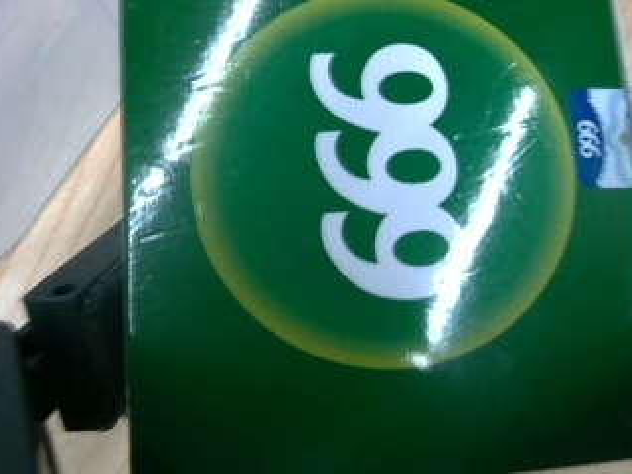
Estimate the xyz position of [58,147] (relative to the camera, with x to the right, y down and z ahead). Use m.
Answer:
(-0.082, -0.029, 0.140)

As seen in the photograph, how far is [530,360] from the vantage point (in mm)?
64

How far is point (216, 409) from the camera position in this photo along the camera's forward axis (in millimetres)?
65

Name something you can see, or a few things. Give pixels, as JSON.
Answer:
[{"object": "green box", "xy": [388, 257]}]

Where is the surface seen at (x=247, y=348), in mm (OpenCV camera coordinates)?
(-10, 17, 66)

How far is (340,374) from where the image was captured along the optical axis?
0.213 ft

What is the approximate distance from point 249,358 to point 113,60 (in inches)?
4.85

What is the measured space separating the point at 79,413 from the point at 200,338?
2.5 cm

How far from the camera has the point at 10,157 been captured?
0.140 meters

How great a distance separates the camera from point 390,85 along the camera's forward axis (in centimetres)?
6.9

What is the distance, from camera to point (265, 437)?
0.064m

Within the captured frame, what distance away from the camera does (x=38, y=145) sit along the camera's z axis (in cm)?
14.0

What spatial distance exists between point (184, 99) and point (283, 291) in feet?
0.112

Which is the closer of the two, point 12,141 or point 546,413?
point 546,413

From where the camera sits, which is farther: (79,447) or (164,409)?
(79,447)

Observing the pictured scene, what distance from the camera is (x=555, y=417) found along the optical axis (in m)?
0.064

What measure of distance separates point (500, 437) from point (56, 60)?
0.164 m
